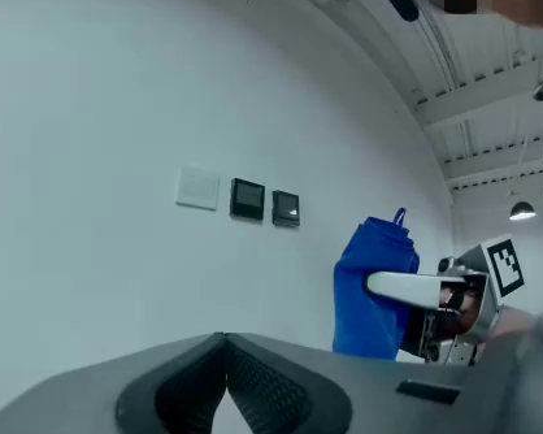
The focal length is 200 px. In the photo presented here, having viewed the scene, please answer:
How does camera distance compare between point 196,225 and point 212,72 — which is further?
point 212,72

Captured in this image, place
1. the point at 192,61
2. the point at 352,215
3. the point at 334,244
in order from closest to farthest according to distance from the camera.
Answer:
1. the point at 192,61
2. the point at 334,244
3. the point at 352,215

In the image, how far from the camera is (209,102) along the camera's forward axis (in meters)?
0.452

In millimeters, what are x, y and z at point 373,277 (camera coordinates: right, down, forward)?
(102, 57, 187)

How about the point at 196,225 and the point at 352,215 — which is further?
the point at 352,215

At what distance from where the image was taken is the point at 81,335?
0.195m

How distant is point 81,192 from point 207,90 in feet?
1.301

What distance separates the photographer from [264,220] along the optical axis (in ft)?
1.607

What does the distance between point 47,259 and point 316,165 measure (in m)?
0.740

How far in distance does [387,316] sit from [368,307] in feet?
0.069

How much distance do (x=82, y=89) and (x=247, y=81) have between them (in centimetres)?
45.3

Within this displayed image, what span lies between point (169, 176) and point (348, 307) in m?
0.372

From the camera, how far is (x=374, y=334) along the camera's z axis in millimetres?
157

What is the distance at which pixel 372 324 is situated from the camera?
0.537 feet

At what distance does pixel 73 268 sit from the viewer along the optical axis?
8.39 inches

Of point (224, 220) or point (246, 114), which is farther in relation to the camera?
point (246, 114)

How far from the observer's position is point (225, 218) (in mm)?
423

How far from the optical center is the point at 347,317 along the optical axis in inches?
7.10

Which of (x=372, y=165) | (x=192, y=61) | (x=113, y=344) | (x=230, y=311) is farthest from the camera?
(x=372, y=165)

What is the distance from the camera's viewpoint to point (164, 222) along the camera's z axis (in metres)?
0.336

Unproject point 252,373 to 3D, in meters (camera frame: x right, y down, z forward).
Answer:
(-0.005, 0.070, 0.072)

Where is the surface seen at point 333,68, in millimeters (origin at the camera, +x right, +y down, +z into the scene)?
(375, -807, 978)

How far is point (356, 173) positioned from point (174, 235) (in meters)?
0.766
